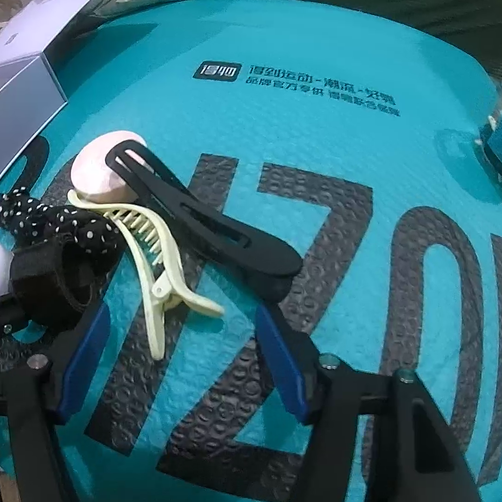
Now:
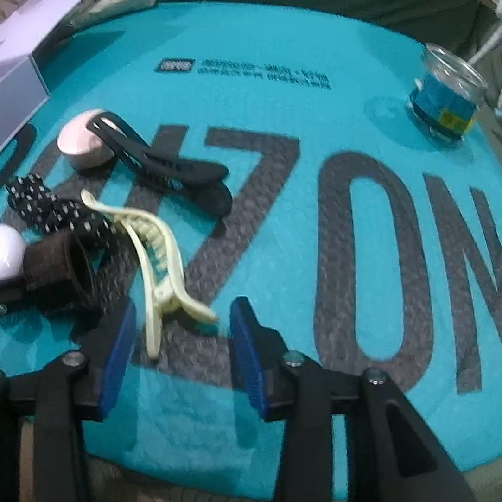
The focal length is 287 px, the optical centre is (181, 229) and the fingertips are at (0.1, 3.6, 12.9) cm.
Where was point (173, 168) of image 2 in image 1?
[219, 233]
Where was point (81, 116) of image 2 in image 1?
[102, 137]
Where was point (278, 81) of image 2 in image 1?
[341, 101]
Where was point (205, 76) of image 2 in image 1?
[255, 88]
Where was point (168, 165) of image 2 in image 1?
[213, 226]
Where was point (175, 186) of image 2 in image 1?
[221, 258]
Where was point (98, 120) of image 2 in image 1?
[121, 152]
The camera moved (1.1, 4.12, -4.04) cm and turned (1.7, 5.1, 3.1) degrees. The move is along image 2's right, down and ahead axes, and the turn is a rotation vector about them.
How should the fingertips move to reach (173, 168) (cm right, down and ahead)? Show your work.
In image 1: (219, 233)
Lens distortion: small
Corrected for the turn = (219, 233) rotated by (-1.7, -5.1, -3.1) degrees = (194, 240)
Parallax in y = 240 - 168 = 72 px
Pixels from centre = 240 - 229 = 11 px
Depth = (focal length * move down - pixels from centre * move ahead) / parallax = (287 * 4.12 - 11 * (-4.04)) / 72 = (1182.44 - (-44.44)) / 72 = 1226.88 / 72 = 17.0 cm
Right of the camera = (x - centre x) * depth / focal length = (173 - 181) * 17.0 / 287 = -0.5 cm
Down from the camera = (y - centre y) * depth / focal length = (168 - 229) * 17.0 / 287 = -3.6 cm
Offset = (right, down, depth) - fingertips = (-0.5, -3.6, 17.0) - (0.1, 3.6, 12.9) = (-0.6, -7.2, 4.1) cm
Between the fingers? no
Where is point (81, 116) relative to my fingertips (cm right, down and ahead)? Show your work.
In image 1: (102, 137)
Lens distortion: too large to triangulate
Estimated depth ~ 20.9 cm
Right of the camera ~ -8.1 cm
Down from the camera ~ -9.2 cm
Offset = (right, down, depth) - fingertips = (-8.1, -9.2, 20.9) - (0.1, 3.6, 12.9) = (-8.2, -12.8, 8.0) cm
Between the fingers? no
